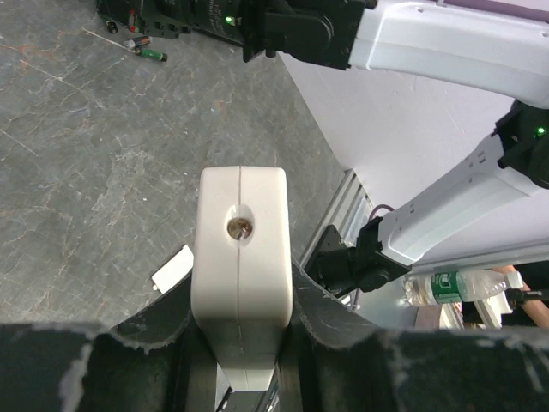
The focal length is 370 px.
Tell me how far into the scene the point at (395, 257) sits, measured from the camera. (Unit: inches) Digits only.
20.3
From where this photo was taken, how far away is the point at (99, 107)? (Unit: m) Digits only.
0.381
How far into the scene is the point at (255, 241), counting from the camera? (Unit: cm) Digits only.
7.2
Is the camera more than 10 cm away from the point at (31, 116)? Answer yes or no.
yes
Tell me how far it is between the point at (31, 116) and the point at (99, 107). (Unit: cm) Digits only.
7.3
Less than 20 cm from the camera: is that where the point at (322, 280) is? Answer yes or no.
yes
